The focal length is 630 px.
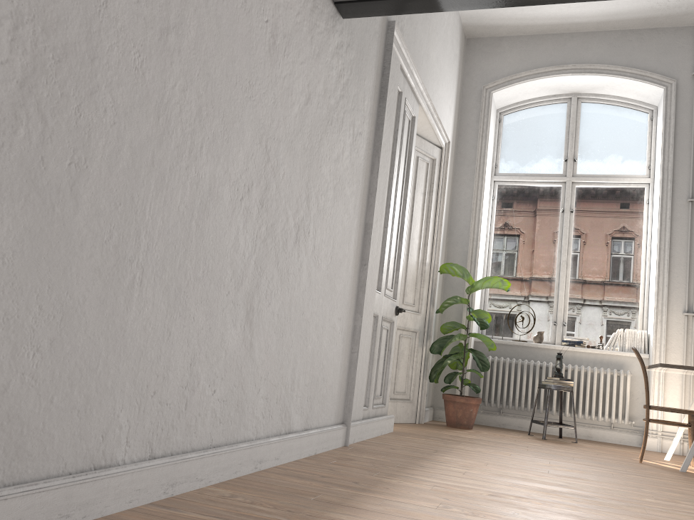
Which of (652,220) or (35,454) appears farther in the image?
(652,220)

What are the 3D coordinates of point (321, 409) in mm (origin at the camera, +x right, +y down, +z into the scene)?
(-147, 868, 3667)

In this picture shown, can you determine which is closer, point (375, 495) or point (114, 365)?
point (114, 365)

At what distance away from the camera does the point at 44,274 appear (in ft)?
5.49

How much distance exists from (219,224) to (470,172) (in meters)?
5.13

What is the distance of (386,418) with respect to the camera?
4.94 metres

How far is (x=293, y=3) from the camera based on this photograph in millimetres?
3001

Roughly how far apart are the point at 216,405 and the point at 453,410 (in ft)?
13.2

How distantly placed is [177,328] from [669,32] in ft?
21.8

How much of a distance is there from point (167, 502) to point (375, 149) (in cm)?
281

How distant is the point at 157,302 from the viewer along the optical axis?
2140mm

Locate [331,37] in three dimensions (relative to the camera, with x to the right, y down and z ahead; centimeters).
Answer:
(-8, -122, 348)

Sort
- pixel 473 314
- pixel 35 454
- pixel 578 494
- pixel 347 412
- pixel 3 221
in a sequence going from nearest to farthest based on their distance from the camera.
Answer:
pixel 3 221
pixel 35 454
pixel 578 494
pixel 347 412
pixel 473 314

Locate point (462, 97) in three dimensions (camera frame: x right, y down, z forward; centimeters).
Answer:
(134, -190, 737)

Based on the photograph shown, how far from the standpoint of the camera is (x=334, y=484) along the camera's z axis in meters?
2.76

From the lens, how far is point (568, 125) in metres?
7.41

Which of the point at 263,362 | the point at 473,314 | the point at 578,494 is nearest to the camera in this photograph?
the point at 263,362

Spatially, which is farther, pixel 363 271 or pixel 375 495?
pixel 363 271

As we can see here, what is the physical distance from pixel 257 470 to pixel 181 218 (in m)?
1.28

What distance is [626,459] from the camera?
5112 mm

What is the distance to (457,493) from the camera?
2876 mm

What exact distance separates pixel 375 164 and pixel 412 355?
2.48 metres

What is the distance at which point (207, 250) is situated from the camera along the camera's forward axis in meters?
2.42
